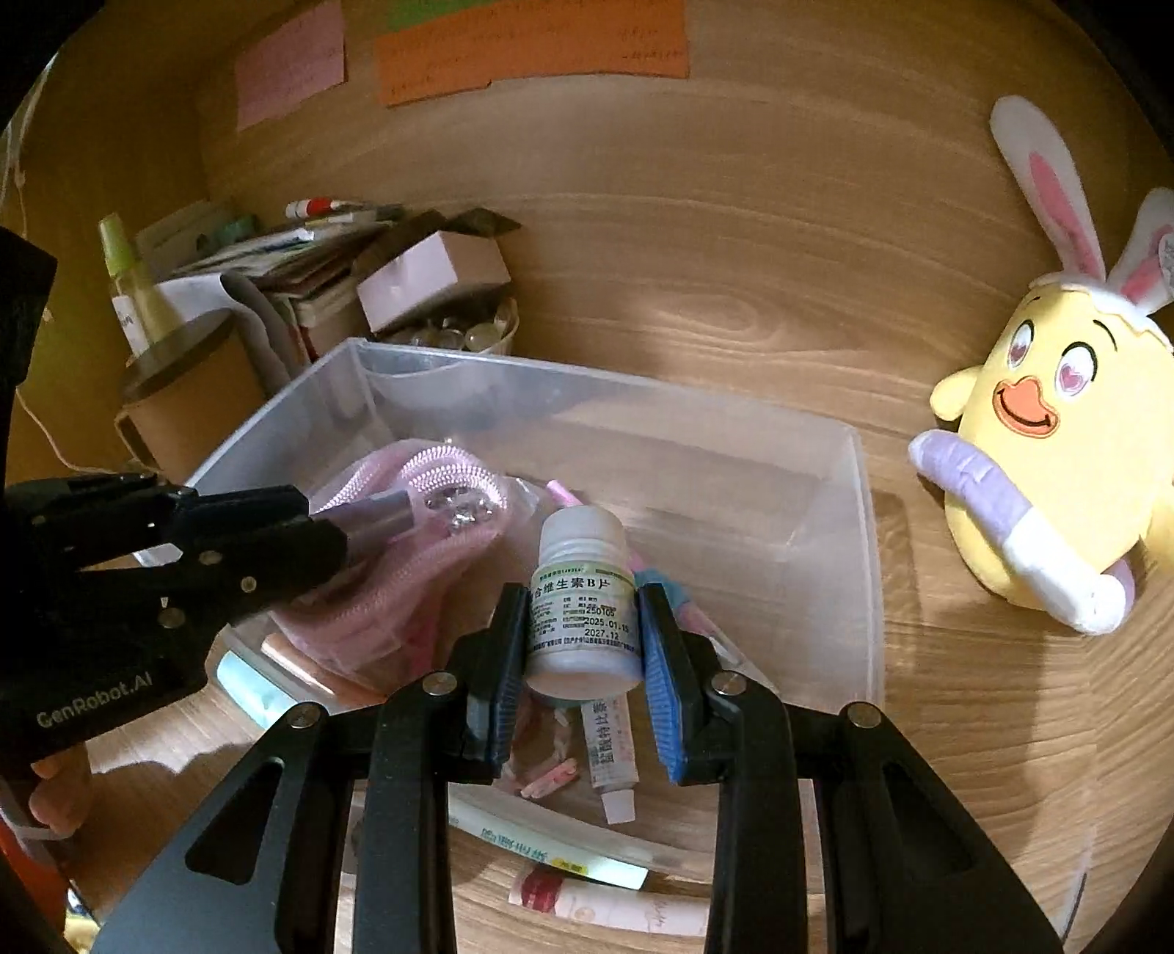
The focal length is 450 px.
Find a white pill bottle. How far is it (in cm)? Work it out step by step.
Position in the image: (583, 607)
Edge pixels: (530, 607), (636, 602)
Size in the image = √((636 − 530)² + (607 − 602)²) = 106 px
True size ≈ 2.7 cm
Distance from the camera = focal length × true size / size in the image = 450 × 2.7 / 106 = 11.5 cm
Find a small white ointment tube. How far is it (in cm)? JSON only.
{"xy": [612, 756], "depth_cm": 13.2}
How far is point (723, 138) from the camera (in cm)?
18.7
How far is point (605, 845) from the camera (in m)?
0.111
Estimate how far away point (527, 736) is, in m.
0.147
